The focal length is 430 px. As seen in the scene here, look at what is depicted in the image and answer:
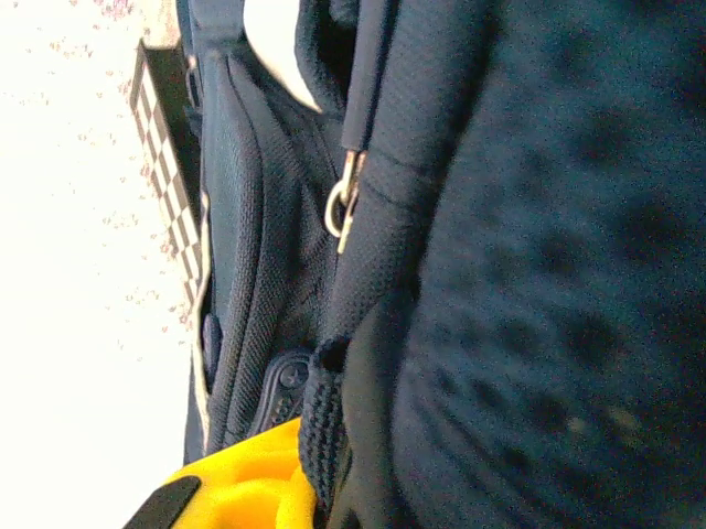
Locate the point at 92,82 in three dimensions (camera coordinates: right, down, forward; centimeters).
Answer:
(-35.9, -25.0, 58.2)

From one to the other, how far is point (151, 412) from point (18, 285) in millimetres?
261

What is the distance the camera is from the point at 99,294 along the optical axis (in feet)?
2.007

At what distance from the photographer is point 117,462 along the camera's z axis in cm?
64.4

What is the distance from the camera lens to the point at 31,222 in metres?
0.561

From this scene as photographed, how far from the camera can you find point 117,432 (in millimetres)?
640

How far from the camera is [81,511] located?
622 millimetres

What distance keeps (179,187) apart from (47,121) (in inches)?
9.45

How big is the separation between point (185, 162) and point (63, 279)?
11.11 inches

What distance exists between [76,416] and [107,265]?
0.722 ft

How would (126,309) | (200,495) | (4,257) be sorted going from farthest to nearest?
(126,309), (4,257), (200,495)

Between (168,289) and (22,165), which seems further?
(168,289)

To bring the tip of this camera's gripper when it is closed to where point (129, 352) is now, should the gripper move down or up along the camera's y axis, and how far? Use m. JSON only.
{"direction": "down", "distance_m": 0.095}

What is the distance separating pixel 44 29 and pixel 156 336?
438 mm

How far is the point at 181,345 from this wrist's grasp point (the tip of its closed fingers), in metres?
0.654

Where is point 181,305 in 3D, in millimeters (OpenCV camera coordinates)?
(-272, 64, 674)

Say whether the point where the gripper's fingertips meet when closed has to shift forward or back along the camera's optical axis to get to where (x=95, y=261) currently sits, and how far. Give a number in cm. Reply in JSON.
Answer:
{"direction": "forward", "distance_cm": 51.1}

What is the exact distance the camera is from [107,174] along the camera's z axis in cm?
60.3

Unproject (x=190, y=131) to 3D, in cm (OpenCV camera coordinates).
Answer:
(-17.8, -14.4, 46.4)

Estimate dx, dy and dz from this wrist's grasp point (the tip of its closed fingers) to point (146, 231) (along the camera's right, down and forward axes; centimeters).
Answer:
(-31.1, -8.5, 54.4)

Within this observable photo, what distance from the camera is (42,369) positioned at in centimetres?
58.2

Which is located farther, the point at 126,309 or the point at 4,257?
the point at 126,309

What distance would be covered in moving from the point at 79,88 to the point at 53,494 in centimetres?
56.5

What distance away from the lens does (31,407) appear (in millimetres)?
578

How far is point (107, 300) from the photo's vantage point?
0.618m

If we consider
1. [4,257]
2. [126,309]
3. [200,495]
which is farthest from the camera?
[126,309]
